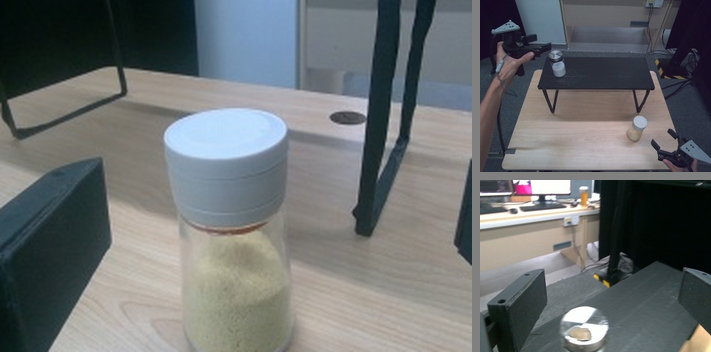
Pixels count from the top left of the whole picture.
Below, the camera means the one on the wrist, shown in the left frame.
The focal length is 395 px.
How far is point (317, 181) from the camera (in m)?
0.487
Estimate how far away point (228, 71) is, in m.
2.025
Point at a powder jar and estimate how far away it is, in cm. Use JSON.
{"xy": [234, 239], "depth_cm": 21.5}
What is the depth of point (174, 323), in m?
0.300
